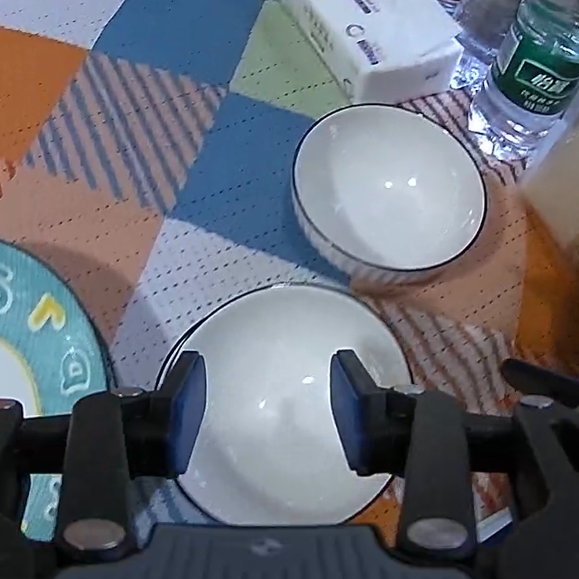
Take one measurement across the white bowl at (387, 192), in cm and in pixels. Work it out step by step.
Actual size ≈ 11.7 cm
Edges: (315, 123), (452, 260)
Apparent size = sqrt((452 - 315)^2 + (260 - 123)^2) = 194 px
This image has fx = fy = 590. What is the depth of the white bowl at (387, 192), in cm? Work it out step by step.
Distance from the camera = focal length * actual size / apparent size = 590 * 11.7 / 194 = 35.6 cm
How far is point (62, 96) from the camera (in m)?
0.424
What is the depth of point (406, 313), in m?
0.359
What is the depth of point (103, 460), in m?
0.080
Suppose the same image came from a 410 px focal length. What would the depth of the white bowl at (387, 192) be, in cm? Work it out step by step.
Distance from the camera = focal length * actual size / apparent size = 410 * 11.7 / 194 = 24.7 cm
